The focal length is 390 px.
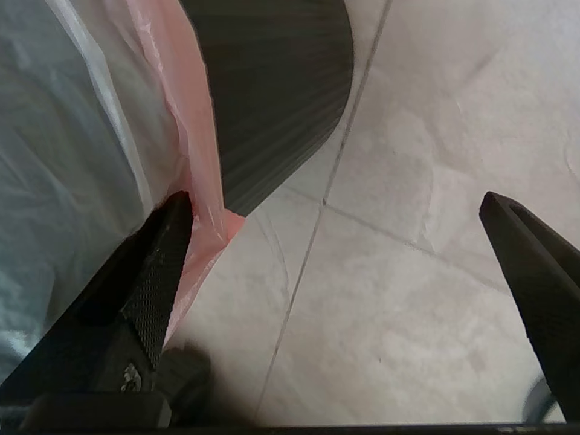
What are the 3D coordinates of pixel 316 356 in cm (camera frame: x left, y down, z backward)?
(-3.1, 16.1, -44.7)

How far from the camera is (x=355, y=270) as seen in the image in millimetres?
369

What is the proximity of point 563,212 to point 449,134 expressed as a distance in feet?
0.319

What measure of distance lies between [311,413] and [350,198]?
1.044ft

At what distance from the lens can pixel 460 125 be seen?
0.269 m

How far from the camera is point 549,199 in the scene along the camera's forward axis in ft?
0.864

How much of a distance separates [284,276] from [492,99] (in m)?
0.257

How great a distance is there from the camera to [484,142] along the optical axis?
266 mm

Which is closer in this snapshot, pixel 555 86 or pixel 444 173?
pixel 555 86

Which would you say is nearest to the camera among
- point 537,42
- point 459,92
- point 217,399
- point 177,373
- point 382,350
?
point 537,42

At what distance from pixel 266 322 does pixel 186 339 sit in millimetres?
157

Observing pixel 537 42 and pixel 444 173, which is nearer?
pixel 537 42

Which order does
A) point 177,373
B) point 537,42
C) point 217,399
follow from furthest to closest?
point 217,399
point 177,373
point 537,42

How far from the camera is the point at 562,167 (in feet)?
0.821

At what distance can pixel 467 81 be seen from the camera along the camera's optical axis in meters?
0.254

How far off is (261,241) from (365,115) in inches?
6.84

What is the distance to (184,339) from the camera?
55.6 cm

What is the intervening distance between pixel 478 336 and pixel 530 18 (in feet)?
0.842

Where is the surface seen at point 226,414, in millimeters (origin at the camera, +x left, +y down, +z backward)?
(97, 304, -598)

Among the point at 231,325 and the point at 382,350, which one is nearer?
the point at 382,350

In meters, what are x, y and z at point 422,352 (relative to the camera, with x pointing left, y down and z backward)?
(-0.131, 0.134, -0.377)

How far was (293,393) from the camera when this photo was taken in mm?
497

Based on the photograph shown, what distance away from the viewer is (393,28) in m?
0.262
